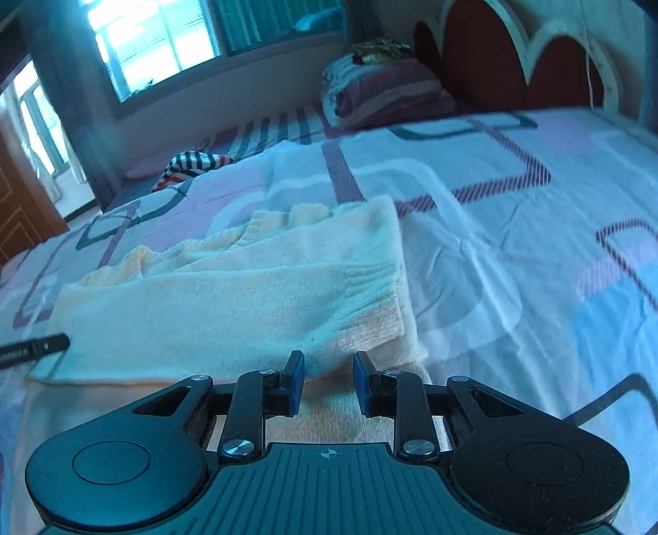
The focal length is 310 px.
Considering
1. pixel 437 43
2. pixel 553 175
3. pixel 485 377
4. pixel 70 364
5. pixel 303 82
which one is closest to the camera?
pixel 485 377

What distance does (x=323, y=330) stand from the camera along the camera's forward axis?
0.17 meters

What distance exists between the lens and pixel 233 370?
177mm

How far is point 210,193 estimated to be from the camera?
37.5 cm

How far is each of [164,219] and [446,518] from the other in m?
0.42

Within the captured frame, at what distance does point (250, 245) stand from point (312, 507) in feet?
0.77

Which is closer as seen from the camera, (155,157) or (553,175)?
(553,175)

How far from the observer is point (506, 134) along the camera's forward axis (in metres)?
0.34

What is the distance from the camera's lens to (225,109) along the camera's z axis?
1.58 meters

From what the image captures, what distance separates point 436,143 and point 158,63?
7.244ft

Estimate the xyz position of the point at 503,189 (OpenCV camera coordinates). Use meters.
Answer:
(0.171, -0.092, 0.255)

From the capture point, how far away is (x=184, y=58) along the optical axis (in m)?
1.50

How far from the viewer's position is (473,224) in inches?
9.09

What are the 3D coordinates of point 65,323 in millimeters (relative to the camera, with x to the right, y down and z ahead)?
(-303, 44, 255)

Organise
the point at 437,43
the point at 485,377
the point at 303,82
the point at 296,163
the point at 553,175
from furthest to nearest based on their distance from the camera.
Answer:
the point at 303,82 → the point at 437,43 → the point at 296,163 → the point at 553,175 → the point at 485,377

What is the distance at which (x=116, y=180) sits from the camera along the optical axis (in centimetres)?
164.9

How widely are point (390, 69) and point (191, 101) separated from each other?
1.22 meters

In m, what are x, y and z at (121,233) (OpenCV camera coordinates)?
(-0.304, -0.076, 0.375)

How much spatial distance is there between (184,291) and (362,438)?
178mm

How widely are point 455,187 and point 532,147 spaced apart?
171mm

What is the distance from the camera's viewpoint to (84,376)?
0.631 feet

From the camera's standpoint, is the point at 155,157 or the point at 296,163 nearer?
the point at 296,163

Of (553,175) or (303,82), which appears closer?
(553,175)
